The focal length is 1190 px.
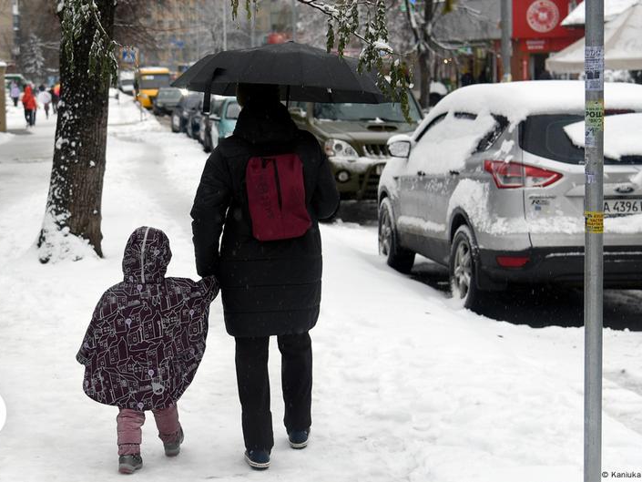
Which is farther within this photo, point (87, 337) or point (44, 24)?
point (44, 24)

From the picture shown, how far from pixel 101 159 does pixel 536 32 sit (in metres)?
38.3

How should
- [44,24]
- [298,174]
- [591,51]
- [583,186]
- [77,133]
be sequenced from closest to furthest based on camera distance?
[591,51], [298,174], [583,186], [77,133], [44,24]

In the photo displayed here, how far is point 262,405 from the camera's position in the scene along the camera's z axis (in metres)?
5.16

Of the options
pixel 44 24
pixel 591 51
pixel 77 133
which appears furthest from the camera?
pixel 44 24

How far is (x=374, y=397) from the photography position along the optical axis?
250 inches

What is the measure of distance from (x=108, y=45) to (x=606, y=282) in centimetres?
419

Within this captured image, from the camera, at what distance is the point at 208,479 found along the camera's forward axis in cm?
503

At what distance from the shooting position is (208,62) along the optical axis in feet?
17.5

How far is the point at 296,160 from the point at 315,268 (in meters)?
0.49

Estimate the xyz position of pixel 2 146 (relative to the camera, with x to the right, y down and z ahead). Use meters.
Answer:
(-9.45, -2.81, 35.18)

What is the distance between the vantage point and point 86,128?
10.6 m

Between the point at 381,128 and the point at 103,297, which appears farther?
the point at 381,128

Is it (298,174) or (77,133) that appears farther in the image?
(77,133)

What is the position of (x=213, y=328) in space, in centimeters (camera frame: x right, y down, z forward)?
(-75, 61, 828)

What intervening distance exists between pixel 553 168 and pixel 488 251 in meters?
0.75

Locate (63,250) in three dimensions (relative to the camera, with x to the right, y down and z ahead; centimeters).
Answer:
(-226, 8, 1043)

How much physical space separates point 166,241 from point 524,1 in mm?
43476

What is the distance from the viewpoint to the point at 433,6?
116ft

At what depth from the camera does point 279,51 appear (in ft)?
16.9

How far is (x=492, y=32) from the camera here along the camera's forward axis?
49804 millimetres

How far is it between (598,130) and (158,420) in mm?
2377

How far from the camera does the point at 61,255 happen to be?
34.1 feet
